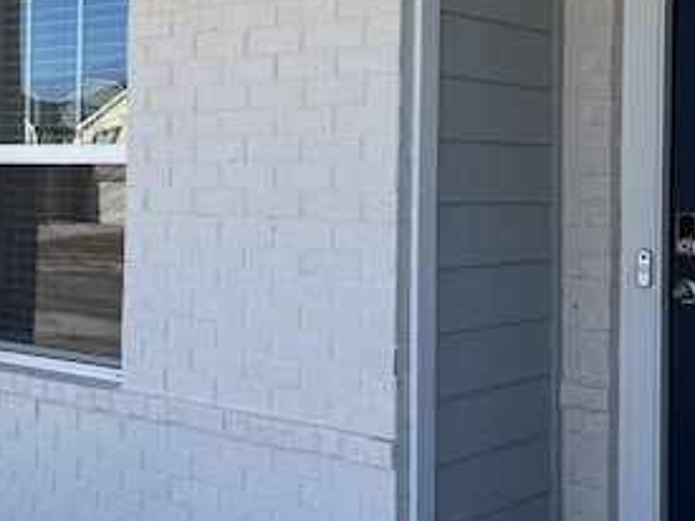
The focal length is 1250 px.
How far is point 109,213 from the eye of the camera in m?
4.35

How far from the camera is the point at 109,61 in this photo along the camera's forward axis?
432 centimetres

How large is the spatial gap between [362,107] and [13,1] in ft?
5.84

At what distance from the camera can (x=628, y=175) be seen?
411 cm

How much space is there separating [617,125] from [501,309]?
2.36ft

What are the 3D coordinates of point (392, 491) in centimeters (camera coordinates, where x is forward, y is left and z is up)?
(358, -12, -64)

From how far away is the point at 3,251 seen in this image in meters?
4.73

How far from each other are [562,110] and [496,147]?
1.37ft

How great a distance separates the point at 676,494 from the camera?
4.20m

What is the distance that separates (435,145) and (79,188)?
149 cm

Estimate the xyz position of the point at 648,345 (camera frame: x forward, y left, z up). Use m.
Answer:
(4.13, -0.94, -0.26)

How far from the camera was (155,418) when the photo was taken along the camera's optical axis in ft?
13.4

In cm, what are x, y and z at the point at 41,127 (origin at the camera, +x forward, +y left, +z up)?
(455, 114, 49)

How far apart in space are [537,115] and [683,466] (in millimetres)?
1202

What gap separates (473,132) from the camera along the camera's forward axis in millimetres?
3789

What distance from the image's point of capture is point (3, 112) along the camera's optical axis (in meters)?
4.67

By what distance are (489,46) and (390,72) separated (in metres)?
0.48

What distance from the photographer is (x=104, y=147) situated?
4.33 meters
